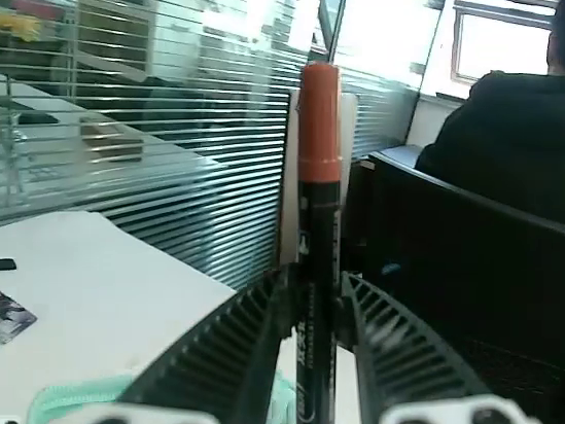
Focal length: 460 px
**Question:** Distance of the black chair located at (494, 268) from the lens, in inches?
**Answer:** about 28.1 inches

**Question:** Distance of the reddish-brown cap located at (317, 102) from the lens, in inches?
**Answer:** about 4.5 inches

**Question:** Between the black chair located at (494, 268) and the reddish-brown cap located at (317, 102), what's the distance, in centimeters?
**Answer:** about 65.9 centimeters

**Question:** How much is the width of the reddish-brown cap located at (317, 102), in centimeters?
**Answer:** about 1.0 centimeters

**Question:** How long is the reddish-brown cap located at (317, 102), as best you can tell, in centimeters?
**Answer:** about 2.9 centimeters

